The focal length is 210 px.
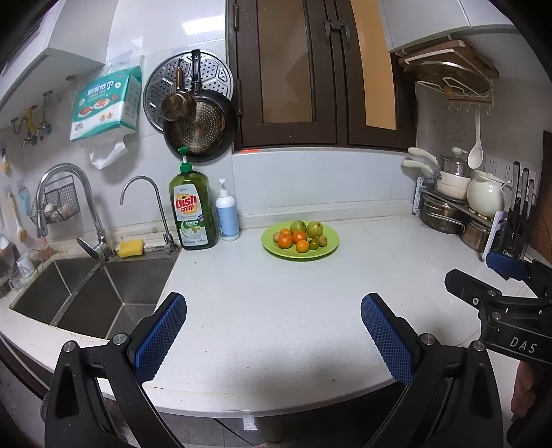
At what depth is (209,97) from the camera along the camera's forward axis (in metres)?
0.49

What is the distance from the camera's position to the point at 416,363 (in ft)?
0.18

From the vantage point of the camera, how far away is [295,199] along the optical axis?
703mm

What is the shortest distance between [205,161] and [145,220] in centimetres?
31.3

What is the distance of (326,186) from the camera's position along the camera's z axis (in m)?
0.69

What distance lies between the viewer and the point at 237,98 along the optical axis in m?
0.57

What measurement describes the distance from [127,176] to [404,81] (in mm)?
1141

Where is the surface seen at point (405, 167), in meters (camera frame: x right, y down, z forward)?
(0.520, -0.264, 0.691)

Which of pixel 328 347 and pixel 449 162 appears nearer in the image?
pixel 328 347

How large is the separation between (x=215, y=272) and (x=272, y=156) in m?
0.39

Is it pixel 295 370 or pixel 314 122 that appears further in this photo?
pixel 314 122

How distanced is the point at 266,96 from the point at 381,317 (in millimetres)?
737

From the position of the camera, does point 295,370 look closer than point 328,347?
Yes

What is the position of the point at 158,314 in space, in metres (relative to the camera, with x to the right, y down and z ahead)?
(-0.055, 0.038, 0.085)

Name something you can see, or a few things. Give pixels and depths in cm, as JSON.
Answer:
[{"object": "soap", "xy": [194, 214], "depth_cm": 54.5}]

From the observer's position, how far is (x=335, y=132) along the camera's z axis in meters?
0.68

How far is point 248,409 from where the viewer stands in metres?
0.21

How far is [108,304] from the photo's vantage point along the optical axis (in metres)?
0.56
